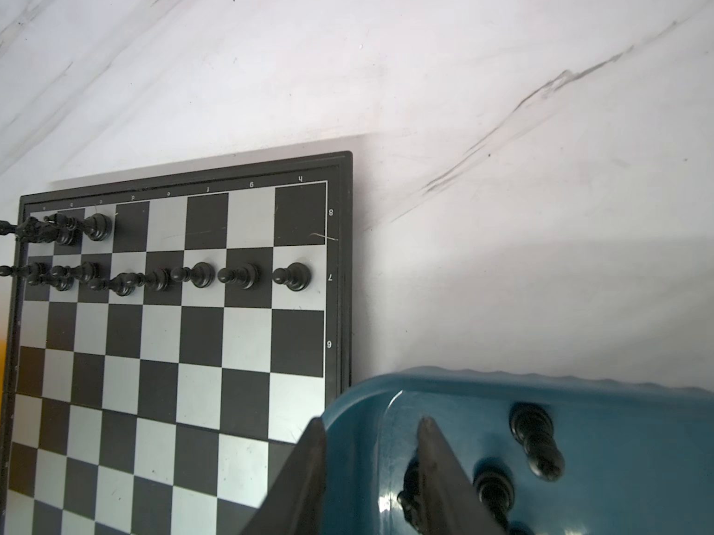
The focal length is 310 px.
Prompt: which is closer to the gripper's fingertips, the blue tray at (693, 468) or the black pawn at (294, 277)? give the object's name.
Response: The black pawn

Prompt: in the frame, does the blue tray at (693, 468) sit left or right of the board at (164, 392)?
Response: Right

Prompt: The board at (164, 392) stays put while the blue tray at (693, 468) is moved to it. Is that move closer to the camera or farther from the camera?
Response: Farther

Prompt: To place the board at (164, 392) at the black pawn, would a person move it down or up in the picture?
Response: Up

